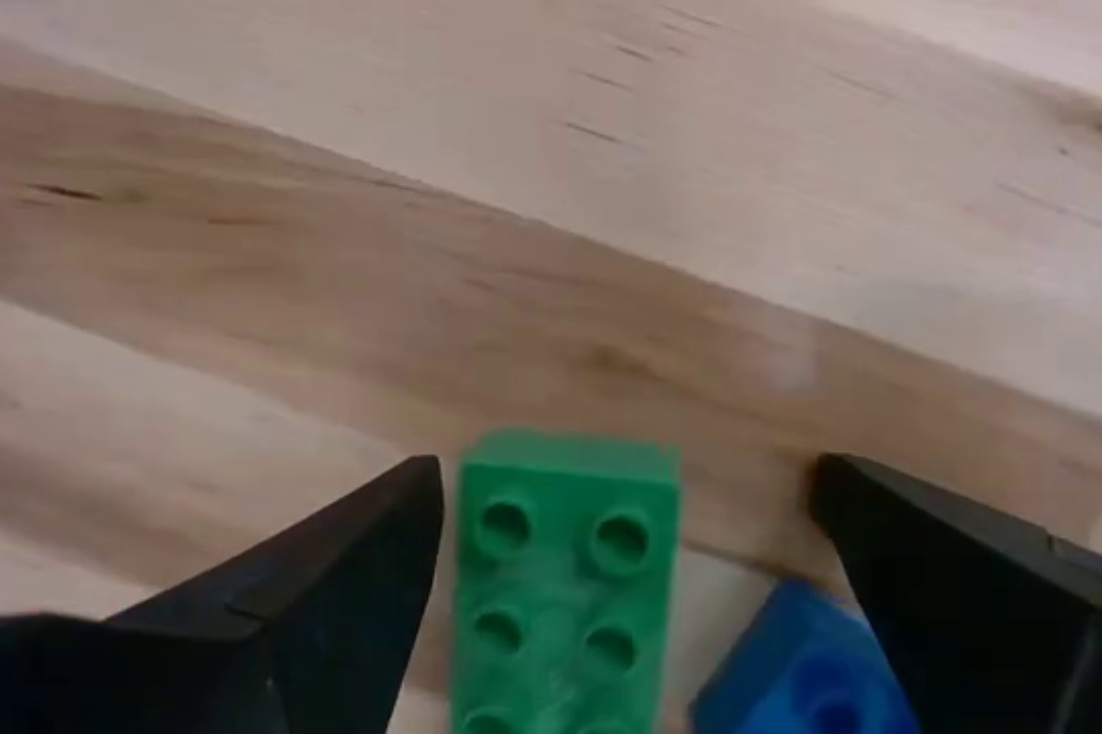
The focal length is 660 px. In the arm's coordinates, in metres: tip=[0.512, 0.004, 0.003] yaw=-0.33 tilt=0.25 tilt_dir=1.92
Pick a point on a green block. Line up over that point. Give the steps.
Green block: at (566, 584)
Going straight down, the gripper lands at: (644, 479)
Offset right in the picture ≈ -0.010 m
Offset up in the picture ≈ -0.011 m
Picture right, in the arm's axes = (cos(yaw), sin(yaw)) = (cos(-0.33), sin(-0.33)) = (0.946, -0.324)
Picture up, in the arm's axes = (-sin(yaw), cos(yaw)) = (0.324, 0.946)
Move = offset right × picture right + offset up × picture up = -0.010 × (0.946, -0.324) + (-0.011) × (0.324, 0.946) = (-0.013, -0.007) m
New position = tip + move = (0.512, 0.004) + (-0.013, -0.007) = (0.499, -0.003) m
Distance to move = √((-0.013)² + (-0.007)²) = 0.015 m
Lined up before moving (within 0.02 m)? 0.015 < 0.02, so yes
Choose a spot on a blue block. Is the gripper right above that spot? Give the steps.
Blue block: at (805, 679)
Going straight down, the gripper lands at: (644, 479)
Offset right in the picture ≈ 0.026 m
Offset up in the picture ≈ -0.028 m
Picture right, in the arm's axes = (cos(yaw), sin(yaw)) = (cos(-0.33), sin(-0.33)) = (0.946, -0.324)
Picture up, in the arm's axes = (-sin(yaw), cos(yaw)) = (0.324, 0.946)
Move = offset right × picture right + offset up × picture up = 0.026 × (0.946, -0.324) + (-0.028) × (0.324, 0.946) = (0.016, -0.035) m
New position = tip + move = (0.512, 0.004) + (0.016, -0.035) = (0.528, -0.031) m
Distance to move = √(0.016² + (-0.035)²) = 0.038 m
Lined up (within 0.02 m)? 0.038 ≥ 0.02, so no
